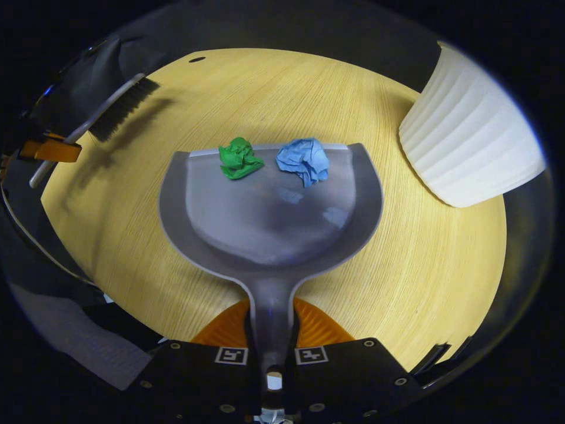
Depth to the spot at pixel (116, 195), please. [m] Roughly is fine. approximately 0.18 m
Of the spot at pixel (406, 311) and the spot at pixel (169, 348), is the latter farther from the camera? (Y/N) N
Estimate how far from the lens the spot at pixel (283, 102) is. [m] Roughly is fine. approximately 0.24 m
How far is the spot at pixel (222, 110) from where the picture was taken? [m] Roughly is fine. approximately 0.24 m
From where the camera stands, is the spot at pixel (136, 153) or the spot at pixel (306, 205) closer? the spot at pixel (306, 205)
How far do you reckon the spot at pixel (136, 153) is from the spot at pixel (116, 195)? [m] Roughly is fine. approximately 0.08 m
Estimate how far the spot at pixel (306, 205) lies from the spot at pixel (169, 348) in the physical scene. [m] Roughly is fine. approximately 0.15 m
